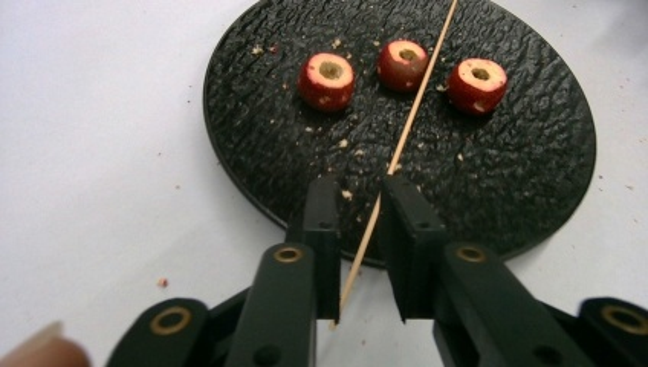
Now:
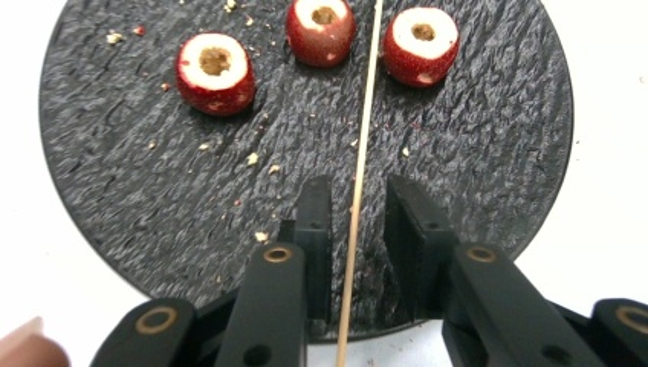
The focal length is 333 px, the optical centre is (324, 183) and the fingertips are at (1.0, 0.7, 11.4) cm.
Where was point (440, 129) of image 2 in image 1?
[488, 146]
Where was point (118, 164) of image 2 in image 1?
[249, 128]
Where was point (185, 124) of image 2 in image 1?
[297, 113]
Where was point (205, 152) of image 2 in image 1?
[309, 133]
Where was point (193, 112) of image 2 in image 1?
[303, 106]
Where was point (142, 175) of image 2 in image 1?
[264, 138]
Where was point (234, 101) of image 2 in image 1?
[338, 100]
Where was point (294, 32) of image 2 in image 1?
[385, 63]
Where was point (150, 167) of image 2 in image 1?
[270, 135]
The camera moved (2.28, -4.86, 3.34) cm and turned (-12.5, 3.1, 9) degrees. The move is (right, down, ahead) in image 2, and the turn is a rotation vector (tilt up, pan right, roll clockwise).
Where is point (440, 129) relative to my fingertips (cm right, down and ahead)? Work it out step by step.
Match in image 1: (488, 146)
Lens distortion: small
Corrected for the turn = (488, 146) rotated by (12.5, -3.1, -9) degrees = (461, 46)
Disparity in y = 46 − 129 = -83 px
Pixels from centre = 46 − 183 = -137 px
Depth = (focal length × move down − pixels from centre × move ahead) / disparity = (333 × (-4.86) − (-137) × 3.34) / (-83) = (-1618.38 − (-457.58)) / (-83) = -1160.8 / (-83) = 14.0 cm
Right of the camera = (x − centre x) × depth / focal length = (440 − 324) × 14.0 / 333 = 4.9 cm
Down from the camera = (y − centre y) × depth / focal length = (129 − 183) × 14.0 / 333 = -2.3 cm
Offset = (right, down, depth) − fingertips = (4.9, -2.3, 14.0) − (1.0, 0.7, 11.4) = (3.9, -3.0, 2.6) cm
Is that point where the fingertips would close? no
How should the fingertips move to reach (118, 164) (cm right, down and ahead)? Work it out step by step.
Match in image 1: (249, 128)
Lens distortion: small
Corrected for the turn = (249, 128) rotated by (12.5, -3.1, -9) degrees = (210, 63)
Disparity in y = 63 − 164 = -101 px
Pixels from centre = 63 − 183 = -120 px
Depth = (focal length × move down − pixels from centre × move ahead) / disparity = (333 × (-4.86) − (-120) × 3.34) / (-101) = (-1618.38 − (-400.8)) / (-101) = -1217.58 / (-101) = 12.1 cm
Right of the camera = (x − centre x) × depth / focal length = (118 − 324) × 12.1 / 333 = -7.5 cm
Down from the camera = (y − centre y) × depth / focal length = (164 − 183) × 12.1 / 333 = -0.7 cm
Offset = (right, down, depth) − fingertips = (-7.5, -0.7, 12.1) − (1.0, 0.7, 11.4) = (-8.5, -1.4, 0.7) cm
Is that point where the fingertips would close? no
